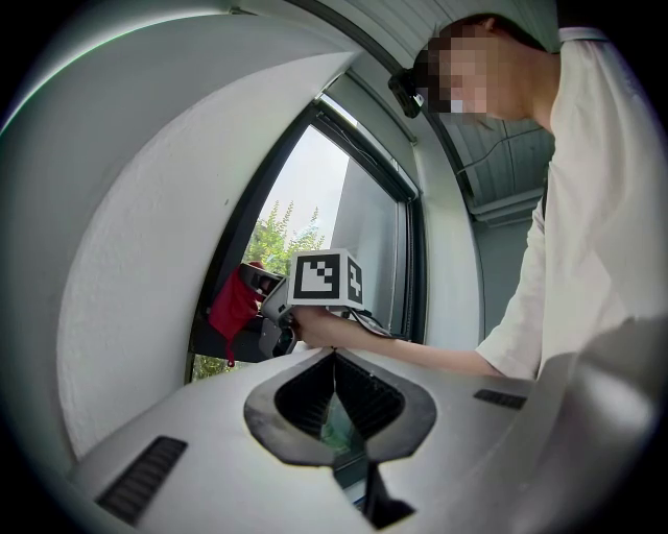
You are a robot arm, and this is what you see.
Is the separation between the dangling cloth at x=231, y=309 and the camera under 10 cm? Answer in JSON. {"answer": false}
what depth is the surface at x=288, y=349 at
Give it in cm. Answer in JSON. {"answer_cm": 18.4}
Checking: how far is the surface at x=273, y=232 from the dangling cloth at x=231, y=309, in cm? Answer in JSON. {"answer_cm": 25.7}
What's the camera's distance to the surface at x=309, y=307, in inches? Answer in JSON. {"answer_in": 7.3}
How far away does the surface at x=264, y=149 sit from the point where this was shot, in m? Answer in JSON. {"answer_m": 0.259}
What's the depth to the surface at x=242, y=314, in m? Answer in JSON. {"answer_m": 0.221}
